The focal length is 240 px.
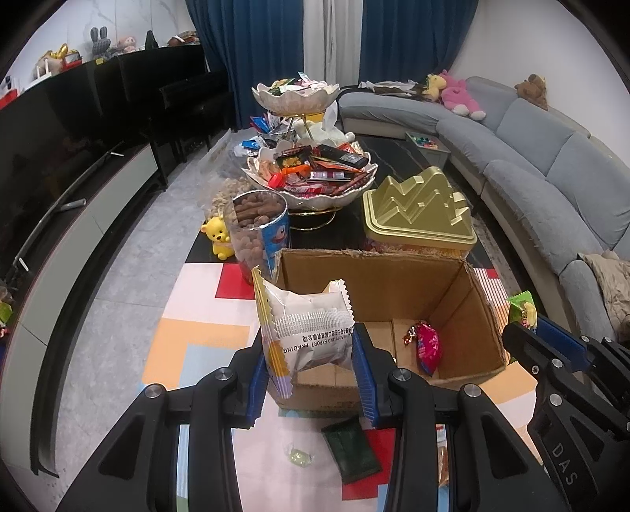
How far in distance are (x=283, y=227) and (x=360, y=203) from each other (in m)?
0.307

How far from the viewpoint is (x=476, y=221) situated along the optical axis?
118.6 cm

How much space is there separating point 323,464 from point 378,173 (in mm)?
736

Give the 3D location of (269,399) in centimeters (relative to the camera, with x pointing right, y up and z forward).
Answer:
(-6.0, -18.2, 29.8)

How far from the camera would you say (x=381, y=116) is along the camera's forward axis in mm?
1485

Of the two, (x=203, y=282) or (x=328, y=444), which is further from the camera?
(x=203, y=282)

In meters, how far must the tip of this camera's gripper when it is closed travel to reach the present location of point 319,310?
0.035

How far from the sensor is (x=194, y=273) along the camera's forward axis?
17.47 inches

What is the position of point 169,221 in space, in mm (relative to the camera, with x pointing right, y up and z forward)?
(-831, 269, 1224)

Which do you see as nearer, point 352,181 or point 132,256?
point 352,181

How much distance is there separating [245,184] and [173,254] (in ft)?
2.610

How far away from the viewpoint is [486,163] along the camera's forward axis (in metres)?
0.958

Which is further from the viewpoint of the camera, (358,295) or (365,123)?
(365,123)

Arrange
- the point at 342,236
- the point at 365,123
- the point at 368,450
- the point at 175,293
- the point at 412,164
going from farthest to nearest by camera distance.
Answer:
the point at 365,123, the point at 412,164, the point at 342,236, the point at 175,293, the point at 368,450

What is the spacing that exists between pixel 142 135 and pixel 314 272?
66.98 inches

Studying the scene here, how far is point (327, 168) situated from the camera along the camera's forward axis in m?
0.444

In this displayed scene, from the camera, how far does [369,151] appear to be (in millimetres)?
801

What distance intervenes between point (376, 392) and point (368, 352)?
0.070ft

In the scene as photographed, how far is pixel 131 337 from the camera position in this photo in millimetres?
765

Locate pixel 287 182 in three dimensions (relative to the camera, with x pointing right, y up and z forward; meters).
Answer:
(-0.049, 0.168, 0.457)

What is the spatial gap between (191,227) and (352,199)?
1033mm

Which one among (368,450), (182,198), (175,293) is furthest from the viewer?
(182,198)

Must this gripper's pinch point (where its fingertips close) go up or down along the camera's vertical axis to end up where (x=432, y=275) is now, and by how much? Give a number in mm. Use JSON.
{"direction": "up", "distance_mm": 25}

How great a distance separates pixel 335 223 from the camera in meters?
0.534

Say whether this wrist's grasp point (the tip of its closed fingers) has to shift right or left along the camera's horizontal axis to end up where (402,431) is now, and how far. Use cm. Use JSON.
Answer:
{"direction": "right", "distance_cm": 2.4}

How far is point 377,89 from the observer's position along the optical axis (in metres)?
1.524

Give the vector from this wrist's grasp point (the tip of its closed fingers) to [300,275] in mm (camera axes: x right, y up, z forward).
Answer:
(-14, 26, 162)
